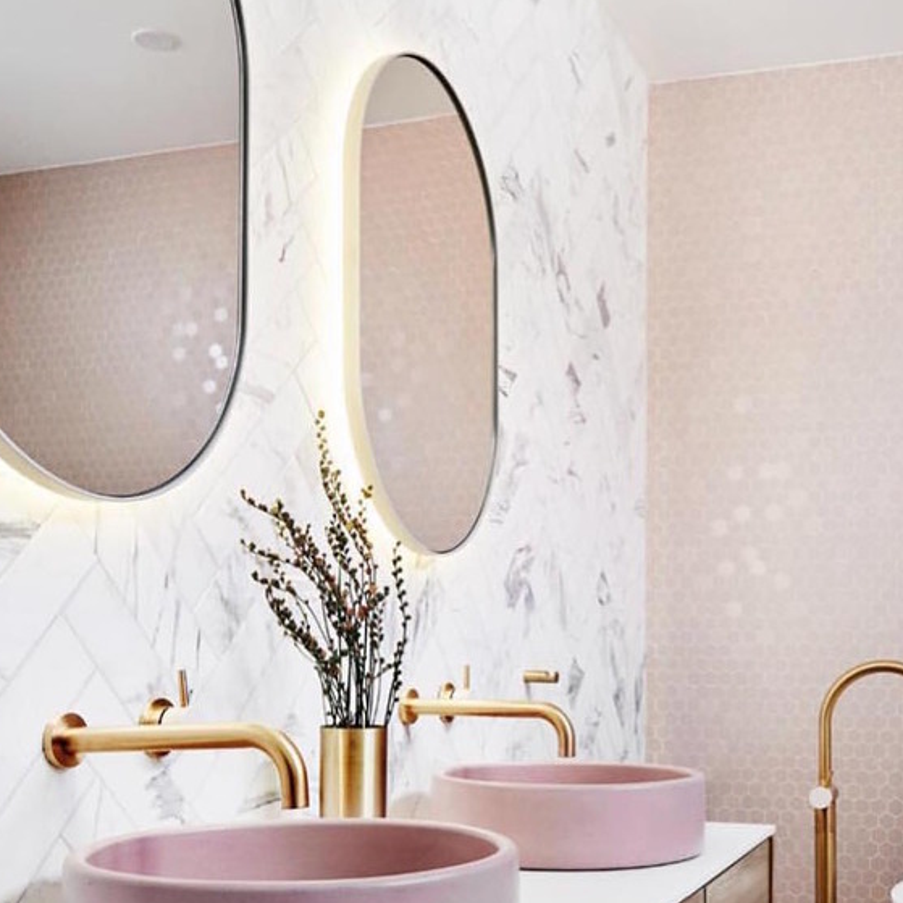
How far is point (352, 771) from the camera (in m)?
1.722
